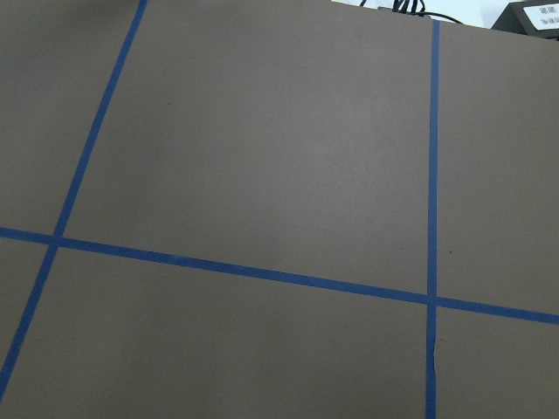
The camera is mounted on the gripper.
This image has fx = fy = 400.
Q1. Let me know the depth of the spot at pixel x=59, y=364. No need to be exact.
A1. 15in or so.

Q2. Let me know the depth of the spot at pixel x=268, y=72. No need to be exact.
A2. 20in or so.

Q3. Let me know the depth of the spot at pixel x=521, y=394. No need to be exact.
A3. 15in or so.

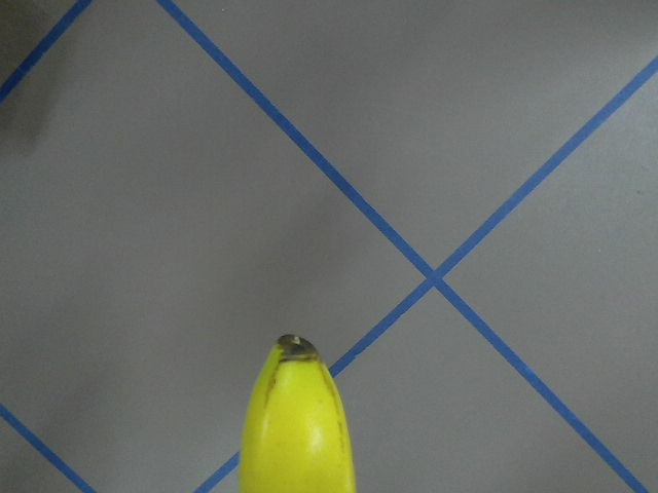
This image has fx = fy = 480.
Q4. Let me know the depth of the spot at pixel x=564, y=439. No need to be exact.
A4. 18in or so.

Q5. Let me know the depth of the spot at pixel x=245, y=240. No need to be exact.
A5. 18in or so.

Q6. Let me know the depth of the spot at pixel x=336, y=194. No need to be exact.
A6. 17in or so.

